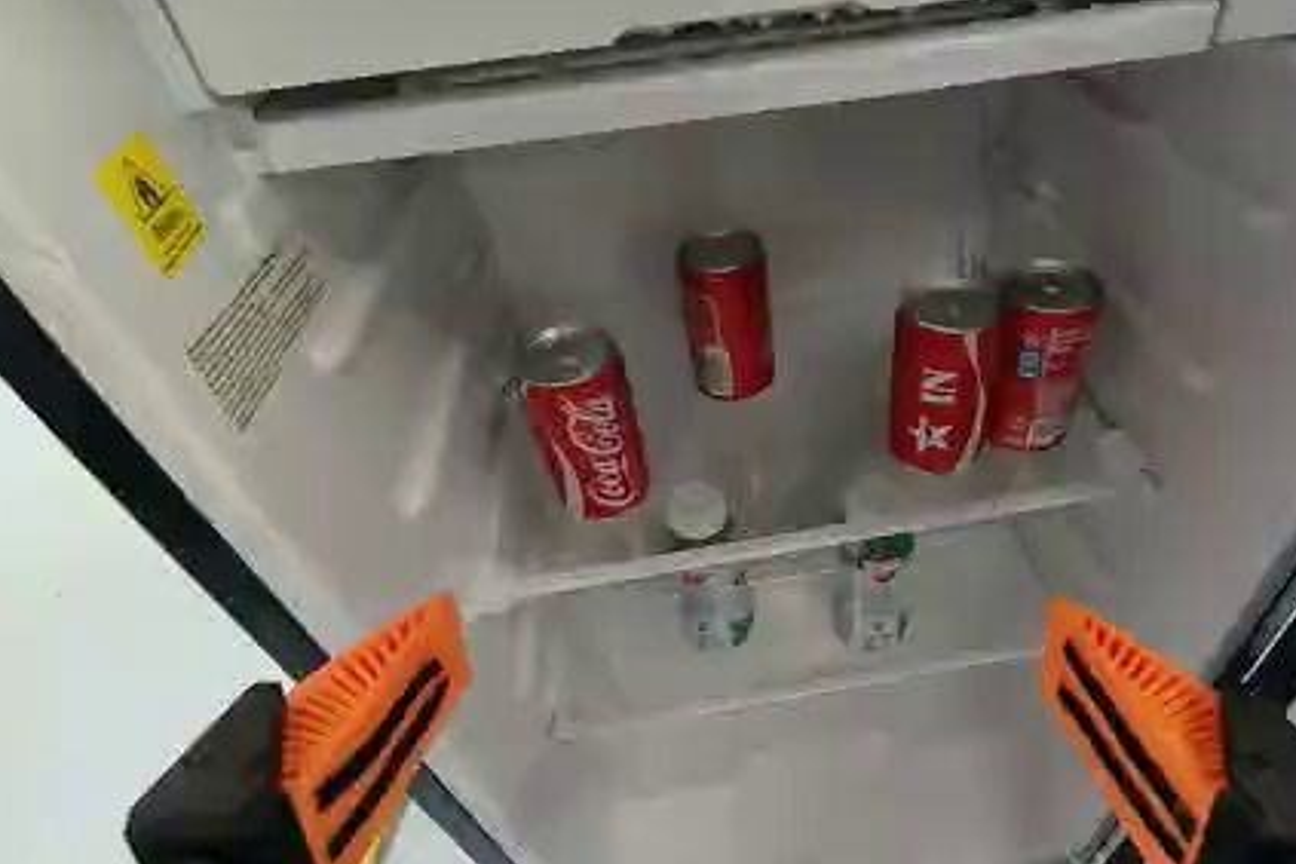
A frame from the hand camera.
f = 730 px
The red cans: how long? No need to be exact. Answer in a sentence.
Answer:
From one end to the other, the red cans is roughly 11 cm.
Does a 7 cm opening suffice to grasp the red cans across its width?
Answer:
Yes
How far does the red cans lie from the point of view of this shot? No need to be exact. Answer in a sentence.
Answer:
Seen from the camera, the red cans lies at a depth of 46 cm.
